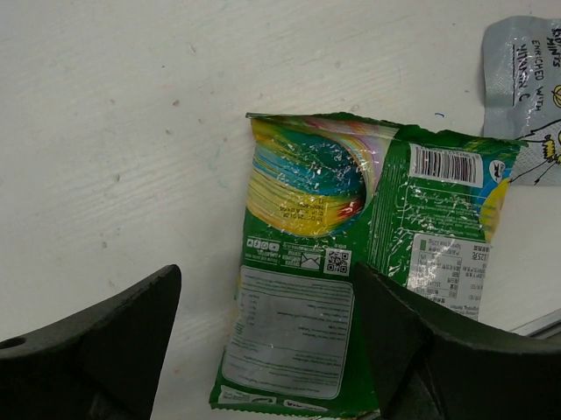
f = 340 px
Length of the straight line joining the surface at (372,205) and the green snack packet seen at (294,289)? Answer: Roughly 5 centimeters
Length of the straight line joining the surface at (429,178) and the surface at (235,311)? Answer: Roughly 11 centimeters
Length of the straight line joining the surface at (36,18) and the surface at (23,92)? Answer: Roughly 4 centimeters
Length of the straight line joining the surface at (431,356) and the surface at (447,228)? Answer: Roughly 10 centimeters
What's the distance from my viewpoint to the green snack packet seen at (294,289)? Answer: Roughly 16 centimeters
